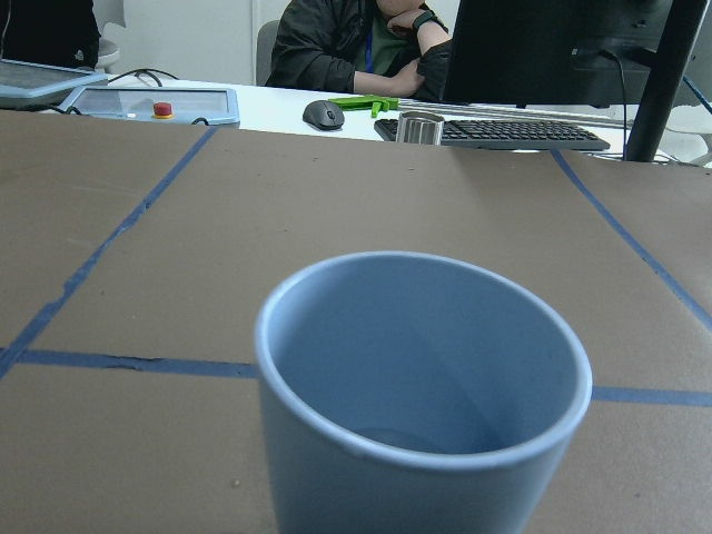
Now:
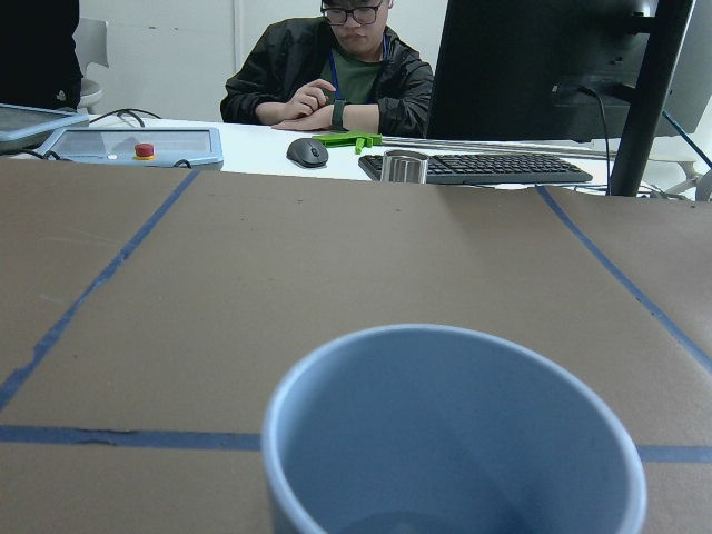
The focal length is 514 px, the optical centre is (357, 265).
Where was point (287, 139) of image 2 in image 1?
[304, 101]
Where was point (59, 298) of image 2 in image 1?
[86, 242]
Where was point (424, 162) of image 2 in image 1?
[439, 124]
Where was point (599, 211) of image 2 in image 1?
[611, 176]
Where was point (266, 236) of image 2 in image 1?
[281, 191]
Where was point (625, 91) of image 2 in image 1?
[646, 56]
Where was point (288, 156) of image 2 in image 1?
[304, 118]
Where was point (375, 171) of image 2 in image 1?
[390, 135]
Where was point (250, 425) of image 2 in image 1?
hidden
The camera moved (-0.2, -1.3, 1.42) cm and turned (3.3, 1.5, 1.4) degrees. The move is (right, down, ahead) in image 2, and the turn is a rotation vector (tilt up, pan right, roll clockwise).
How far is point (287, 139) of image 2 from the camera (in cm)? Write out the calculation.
Match in image 1: (304, 101)
Lens distortion: small
Corrected for the turn = (304, 101) rotated by (-3.3, -1.5, -1.4) degrees = (288, 134)
Disparity in y = 134 − 139 = -5 px, too small to triangulate
Depth ≈ 113.3 cm
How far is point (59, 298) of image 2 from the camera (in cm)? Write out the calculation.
Match in image 1: (86, 242)
Lens distortion: small
Corrected for the turn = (86, 242) rotated by (-3.3, -1.5, -1.4) degrees = (69, 278)
Disparity in y = 278 − 298 = -20 px
Pixels from centre = 278 − 265 = 13 px
Depth = (focal length × move down − pixels from centre × move ahead) ÷ disparity = (514 × (-1.3) − 13 × 1.42) ÷ (-20) = (-668.2 − 18.46) ÷ (-20) = -686.66 ÷ (-20) = 34.3 cm
